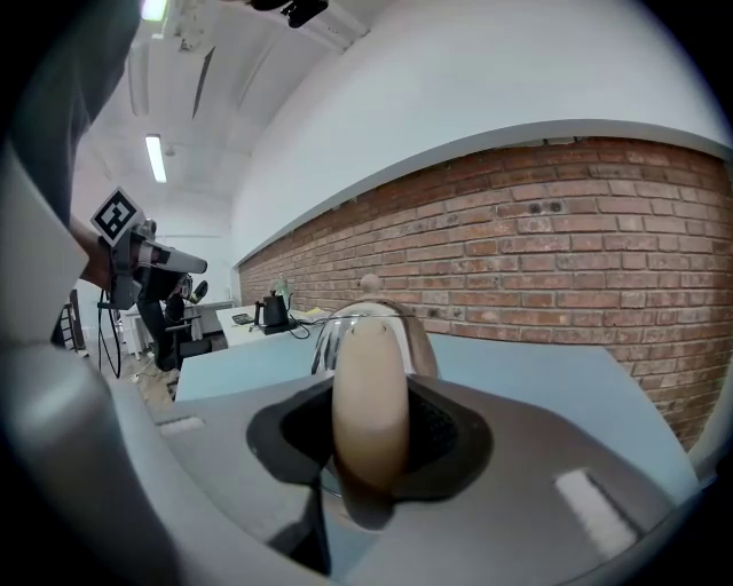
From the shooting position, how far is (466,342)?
1.765 feet

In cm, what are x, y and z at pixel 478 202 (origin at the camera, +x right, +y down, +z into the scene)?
(36.5, -31.0, 50.6)

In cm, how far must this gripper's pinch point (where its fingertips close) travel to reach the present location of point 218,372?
56.7

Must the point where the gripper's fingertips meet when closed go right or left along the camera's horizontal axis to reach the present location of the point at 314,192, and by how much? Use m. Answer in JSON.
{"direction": "left", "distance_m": 0.310}

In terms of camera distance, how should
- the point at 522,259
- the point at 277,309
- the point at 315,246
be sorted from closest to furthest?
the point at 522,259 < the point at 277,309 < the point at 315,246

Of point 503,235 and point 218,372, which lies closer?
point 218,372

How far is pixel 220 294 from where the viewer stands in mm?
2778

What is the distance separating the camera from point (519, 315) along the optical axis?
0.460 metres

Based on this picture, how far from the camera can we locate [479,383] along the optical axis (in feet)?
1.049

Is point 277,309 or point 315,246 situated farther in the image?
point 315,246

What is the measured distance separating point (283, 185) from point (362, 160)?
2.768 feet

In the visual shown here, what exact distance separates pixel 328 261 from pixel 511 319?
3.170 feet

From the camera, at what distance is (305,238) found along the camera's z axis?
1207 millimetres

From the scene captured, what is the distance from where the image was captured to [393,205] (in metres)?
0.719

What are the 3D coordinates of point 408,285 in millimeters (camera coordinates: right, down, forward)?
(152, -27, 718)

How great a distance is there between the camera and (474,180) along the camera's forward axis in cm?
49.8

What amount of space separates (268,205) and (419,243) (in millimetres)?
1431

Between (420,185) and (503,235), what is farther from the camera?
(420,185)

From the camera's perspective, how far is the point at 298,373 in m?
0.424

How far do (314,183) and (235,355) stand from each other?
918 mm

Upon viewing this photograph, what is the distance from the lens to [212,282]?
2.662 meters

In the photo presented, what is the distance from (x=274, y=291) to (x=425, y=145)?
2.934 ft

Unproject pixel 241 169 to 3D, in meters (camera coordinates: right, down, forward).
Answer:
(-2.220, -2.079, 2.184)

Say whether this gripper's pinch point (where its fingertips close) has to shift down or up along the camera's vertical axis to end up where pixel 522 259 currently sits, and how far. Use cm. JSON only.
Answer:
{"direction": "up", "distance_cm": 15.6}

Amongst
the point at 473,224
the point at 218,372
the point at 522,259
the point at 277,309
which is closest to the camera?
the point at 218,372

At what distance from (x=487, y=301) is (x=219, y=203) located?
451.6cm

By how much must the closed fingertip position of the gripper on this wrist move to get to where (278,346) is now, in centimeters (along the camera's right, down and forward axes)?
(-35.4, 15.7, 50.8)
